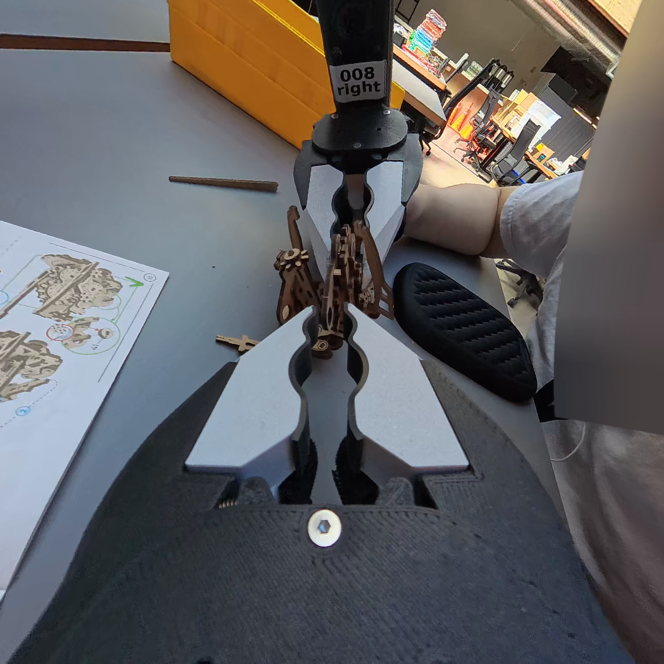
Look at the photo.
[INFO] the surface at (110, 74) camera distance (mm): 282
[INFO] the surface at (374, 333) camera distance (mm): 109
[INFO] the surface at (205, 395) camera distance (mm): 83
